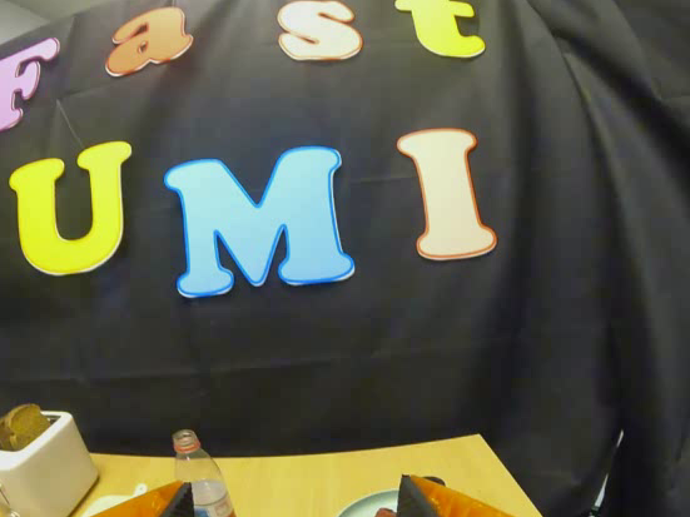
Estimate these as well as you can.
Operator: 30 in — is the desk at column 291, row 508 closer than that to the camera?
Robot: yes
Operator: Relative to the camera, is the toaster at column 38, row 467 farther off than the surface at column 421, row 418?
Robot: no
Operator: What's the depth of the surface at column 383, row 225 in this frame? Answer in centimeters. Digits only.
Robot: 78.4
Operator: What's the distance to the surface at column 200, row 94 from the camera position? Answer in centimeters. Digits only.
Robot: 76.1
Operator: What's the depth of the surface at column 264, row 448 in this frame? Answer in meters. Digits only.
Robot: 0.749
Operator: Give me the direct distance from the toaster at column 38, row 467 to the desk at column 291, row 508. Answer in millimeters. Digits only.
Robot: 393
